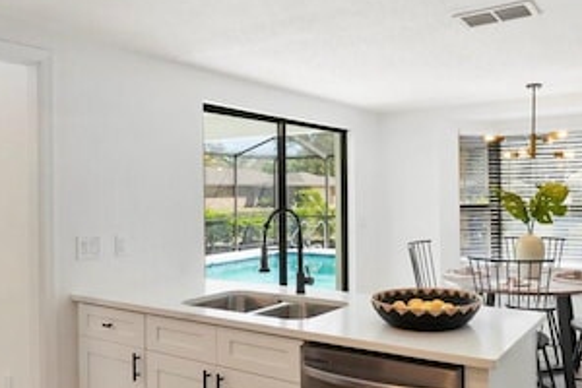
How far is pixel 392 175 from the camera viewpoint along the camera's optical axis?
5.70 m

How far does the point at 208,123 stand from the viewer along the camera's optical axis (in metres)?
4.04

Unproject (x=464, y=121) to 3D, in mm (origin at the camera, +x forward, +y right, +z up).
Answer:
(5491, 1819, 755)

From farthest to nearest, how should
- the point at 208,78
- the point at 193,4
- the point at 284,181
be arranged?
the point at 284,181
the point at 208,78
the point at 193,4

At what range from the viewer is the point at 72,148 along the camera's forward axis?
10.3 ft

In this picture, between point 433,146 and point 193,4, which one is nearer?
point 193,4

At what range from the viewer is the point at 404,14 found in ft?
8.64

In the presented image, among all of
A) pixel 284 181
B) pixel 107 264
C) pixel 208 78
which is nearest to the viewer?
pixel 107 264

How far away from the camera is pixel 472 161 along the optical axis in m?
5.57

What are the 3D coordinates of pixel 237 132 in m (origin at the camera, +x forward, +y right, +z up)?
(4.32, -0.37, 0.46)

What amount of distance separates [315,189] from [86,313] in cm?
250

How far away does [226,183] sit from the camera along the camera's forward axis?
164 inches

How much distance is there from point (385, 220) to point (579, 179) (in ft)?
6.55

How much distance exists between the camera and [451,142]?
17.9ft

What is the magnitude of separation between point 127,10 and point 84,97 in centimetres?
67

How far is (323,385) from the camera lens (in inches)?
79.8

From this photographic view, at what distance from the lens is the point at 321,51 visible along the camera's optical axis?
3.35 meters

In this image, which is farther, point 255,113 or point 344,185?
point 344,185

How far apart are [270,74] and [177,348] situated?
82.8 inches

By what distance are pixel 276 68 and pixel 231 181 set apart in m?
0.93

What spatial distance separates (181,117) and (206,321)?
1648 millimetres

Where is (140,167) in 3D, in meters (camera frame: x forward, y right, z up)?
(3.45, -0.85, 0.15)

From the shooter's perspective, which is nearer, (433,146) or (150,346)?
(150,346)
